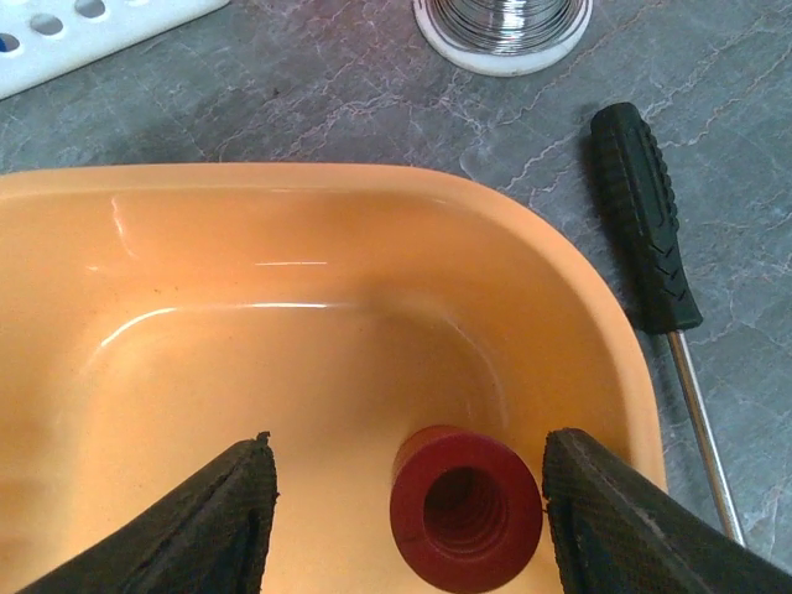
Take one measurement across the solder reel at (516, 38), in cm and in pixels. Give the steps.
Real span ≈ 5.5 cm
Endpoints: (425, 38), (581, 38)
Span in pixels = 581 − 425 = 156 px
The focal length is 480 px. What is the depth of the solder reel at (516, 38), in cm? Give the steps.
Distance = focal length × real span / span in pixels = 480 × 5.5 / 156 = 16.9 cm
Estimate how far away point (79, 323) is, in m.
0.14
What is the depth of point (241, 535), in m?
0.08
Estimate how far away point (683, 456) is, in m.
0.14
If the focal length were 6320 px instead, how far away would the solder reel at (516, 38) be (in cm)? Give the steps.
Distance = focal length × real span / span in pixels = 6320 × 5.5 / 156 = 222.8 cm
